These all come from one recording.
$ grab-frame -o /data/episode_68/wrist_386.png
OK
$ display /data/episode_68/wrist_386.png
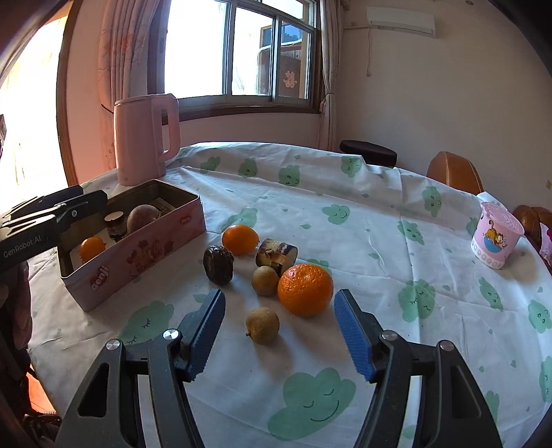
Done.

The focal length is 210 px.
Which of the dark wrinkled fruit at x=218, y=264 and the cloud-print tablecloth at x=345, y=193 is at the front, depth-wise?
the dark wrinkled fruit

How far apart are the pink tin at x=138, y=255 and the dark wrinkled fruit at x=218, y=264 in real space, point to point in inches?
~3.8 inches

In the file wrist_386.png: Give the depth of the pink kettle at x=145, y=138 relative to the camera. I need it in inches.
~14.7 inches

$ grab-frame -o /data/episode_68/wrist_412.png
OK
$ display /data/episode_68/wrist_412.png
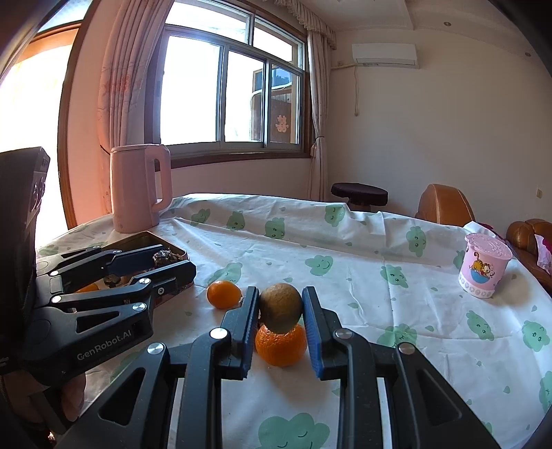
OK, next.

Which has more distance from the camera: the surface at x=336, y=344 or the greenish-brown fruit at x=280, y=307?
the greenish-brown fruit at x=280, y=307

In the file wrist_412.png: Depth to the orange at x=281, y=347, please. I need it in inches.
~6.2 inches

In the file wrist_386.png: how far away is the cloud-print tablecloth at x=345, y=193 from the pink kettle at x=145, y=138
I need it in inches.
~17.7 inches

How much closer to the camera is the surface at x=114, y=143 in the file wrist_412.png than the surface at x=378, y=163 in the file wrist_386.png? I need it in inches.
40.0 inches

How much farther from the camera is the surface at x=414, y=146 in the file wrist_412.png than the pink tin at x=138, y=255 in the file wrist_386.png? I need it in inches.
63.7 inches

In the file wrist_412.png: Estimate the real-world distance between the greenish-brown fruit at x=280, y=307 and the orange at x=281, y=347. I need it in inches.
~2.8 inches

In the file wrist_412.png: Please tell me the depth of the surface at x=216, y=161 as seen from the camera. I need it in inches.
~55.2 inches

